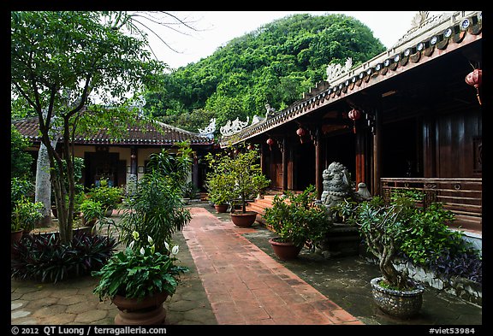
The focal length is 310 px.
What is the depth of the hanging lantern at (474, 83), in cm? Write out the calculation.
Edge pixels: (480, 68), (480, 105)
True size ≈ 39.3 cm
Size in the image = 105 - 68 = 37 px
Depth = focal length * true size / size in the image = 310 * 39.3 / 37 = 329.3 cm
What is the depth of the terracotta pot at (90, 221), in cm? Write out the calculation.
Edge pixels: (81, 218), (97, 219)
True size ≈ 40.0 cm
Size in the image = sqrt((97 - 81)^2 + (219 - 218)^2) = 16 px
Depth = focal length * true size / size in the image = 310 * 40.0 / 16 = 775.0 cm
